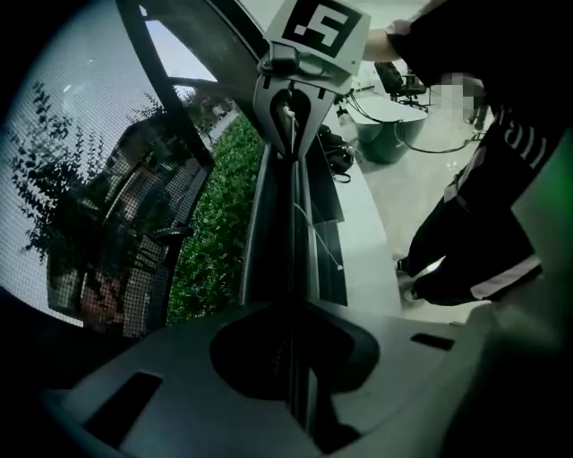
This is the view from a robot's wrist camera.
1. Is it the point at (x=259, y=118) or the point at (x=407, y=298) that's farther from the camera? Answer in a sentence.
Ranking the point at (x=259, y=118) and the point at (x=407, y=298) by depth, the farther comes out as the point at (x=407, y=298).
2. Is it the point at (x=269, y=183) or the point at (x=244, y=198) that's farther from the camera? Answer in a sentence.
Ranking the point at (x=269, y=183) and the point at (x=244, y=198) by depth, the farther comes out as the point at (x=244, y=198).
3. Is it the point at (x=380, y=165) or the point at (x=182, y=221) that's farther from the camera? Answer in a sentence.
Ranking the point at (x=380, y=165) and the point at (x=182, y=221) by depth, the farther comes out as the point at (x=380, y=165).
